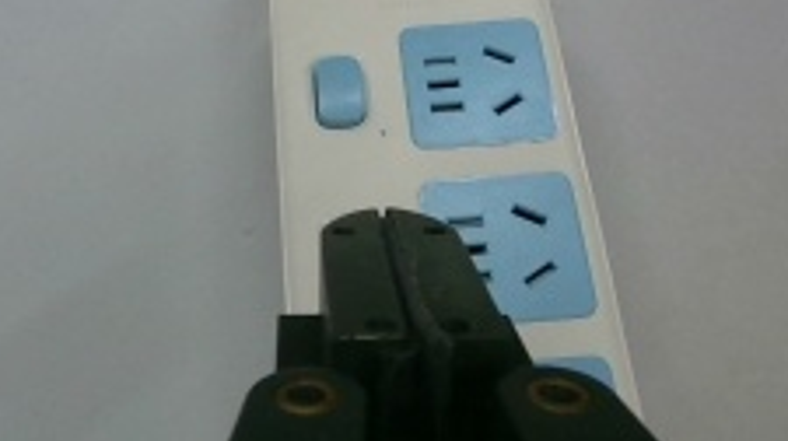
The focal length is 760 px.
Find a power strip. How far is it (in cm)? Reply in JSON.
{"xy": [422, 85], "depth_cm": 18.2}
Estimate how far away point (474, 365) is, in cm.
7.9
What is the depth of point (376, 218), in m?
0.128
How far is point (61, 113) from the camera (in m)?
0.218
